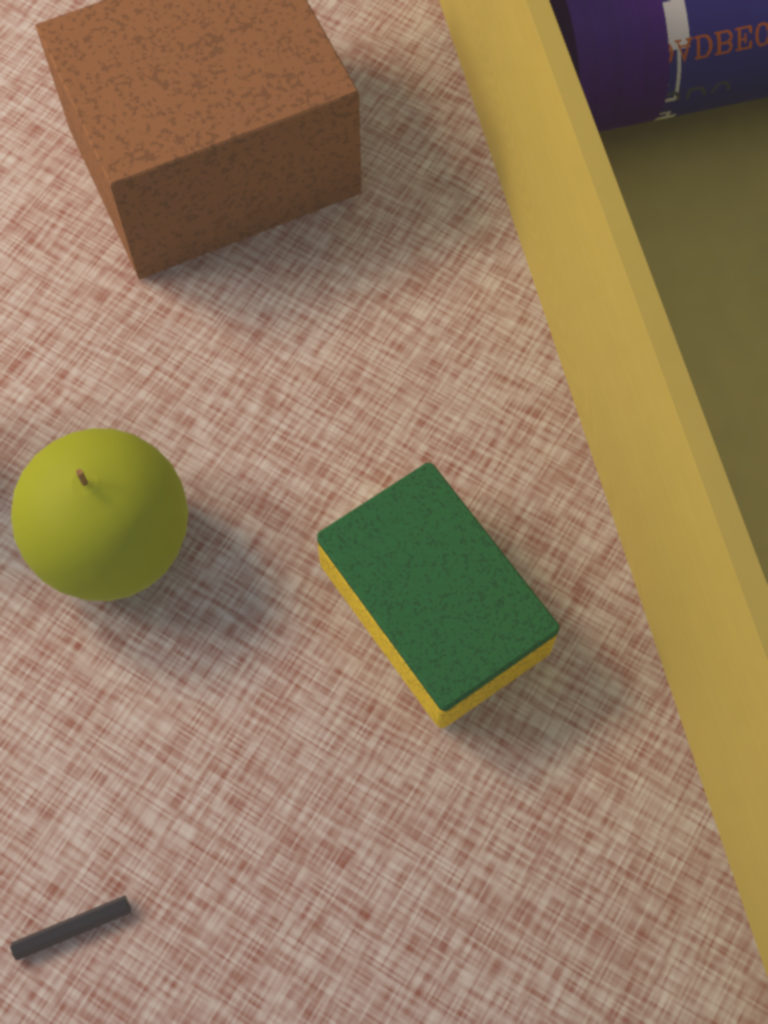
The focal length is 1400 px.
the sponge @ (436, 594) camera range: 0.535 metres.
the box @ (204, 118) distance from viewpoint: 0.573 metres.
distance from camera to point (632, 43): 0.591 metres.
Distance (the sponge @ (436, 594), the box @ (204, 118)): 0.218 metres.
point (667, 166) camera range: 0.647 metres.
